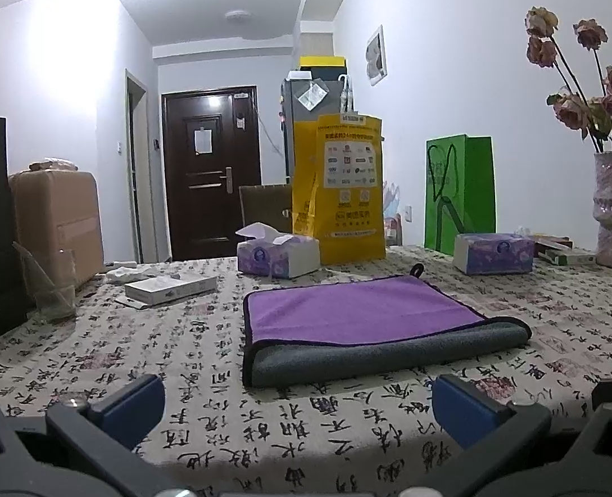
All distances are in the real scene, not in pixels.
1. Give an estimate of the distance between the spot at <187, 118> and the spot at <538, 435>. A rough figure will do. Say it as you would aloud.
Five hundred twenty-eight centimetres
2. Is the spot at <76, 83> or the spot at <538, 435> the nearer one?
The spot at <538, 435>
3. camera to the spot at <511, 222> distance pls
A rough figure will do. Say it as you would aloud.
One hundred thirty-four centimetres
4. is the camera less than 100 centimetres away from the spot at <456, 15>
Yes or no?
No
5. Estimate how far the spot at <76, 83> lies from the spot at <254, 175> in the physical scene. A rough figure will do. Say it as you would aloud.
Two hundred sixty-three centimetres
